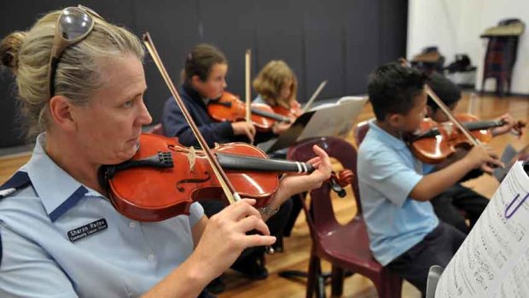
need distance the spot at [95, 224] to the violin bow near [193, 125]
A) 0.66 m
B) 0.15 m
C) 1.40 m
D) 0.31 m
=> D)
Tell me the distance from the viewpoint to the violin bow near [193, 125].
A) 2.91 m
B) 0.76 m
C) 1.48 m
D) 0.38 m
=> C)
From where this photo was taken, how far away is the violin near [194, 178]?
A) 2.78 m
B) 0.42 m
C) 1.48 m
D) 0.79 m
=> C)
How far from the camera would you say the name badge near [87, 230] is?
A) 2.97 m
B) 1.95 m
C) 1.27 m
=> C)
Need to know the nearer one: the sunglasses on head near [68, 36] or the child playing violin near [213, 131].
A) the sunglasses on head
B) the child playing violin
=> A)
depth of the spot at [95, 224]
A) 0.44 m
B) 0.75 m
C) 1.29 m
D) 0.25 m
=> C)
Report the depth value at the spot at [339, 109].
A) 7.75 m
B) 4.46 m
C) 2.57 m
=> C)
